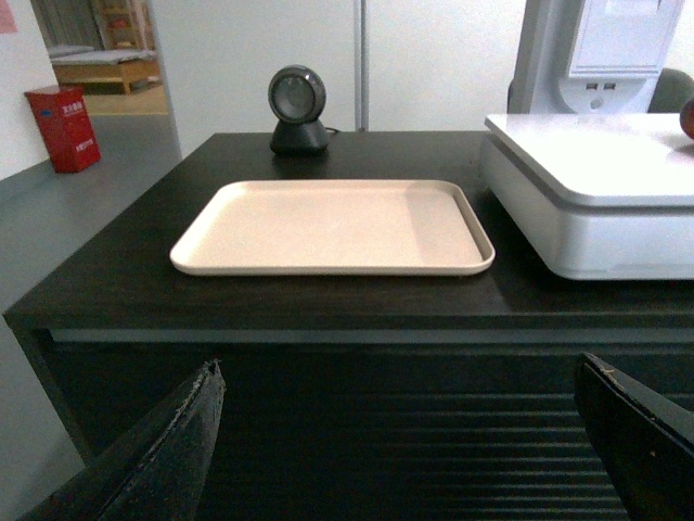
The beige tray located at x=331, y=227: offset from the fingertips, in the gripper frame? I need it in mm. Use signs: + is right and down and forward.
(-34, 132, 360)
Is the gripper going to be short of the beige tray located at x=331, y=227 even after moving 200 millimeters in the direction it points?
yep
